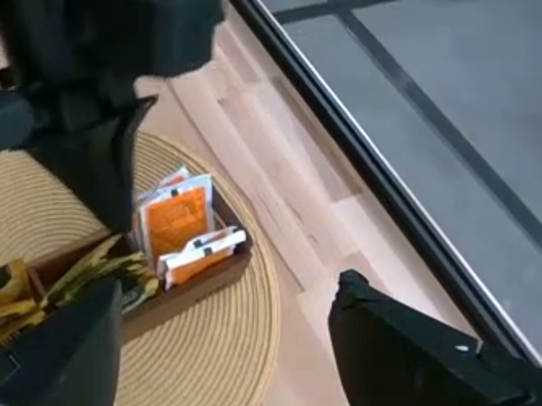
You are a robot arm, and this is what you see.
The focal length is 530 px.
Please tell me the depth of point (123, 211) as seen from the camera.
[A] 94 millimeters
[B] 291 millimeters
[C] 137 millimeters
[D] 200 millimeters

B

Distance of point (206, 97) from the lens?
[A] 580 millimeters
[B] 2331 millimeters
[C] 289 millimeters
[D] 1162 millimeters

A

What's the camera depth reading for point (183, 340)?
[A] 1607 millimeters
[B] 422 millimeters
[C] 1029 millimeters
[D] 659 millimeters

B

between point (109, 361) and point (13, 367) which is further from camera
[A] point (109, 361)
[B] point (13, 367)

A

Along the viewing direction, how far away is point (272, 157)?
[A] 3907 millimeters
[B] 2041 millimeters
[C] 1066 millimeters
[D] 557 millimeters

D

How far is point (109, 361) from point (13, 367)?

27 millimeters

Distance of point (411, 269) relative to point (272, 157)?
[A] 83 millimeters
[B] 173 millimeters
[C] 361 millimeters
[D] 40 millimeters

B

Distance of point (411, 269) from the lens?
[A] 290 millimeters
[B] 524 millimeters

B

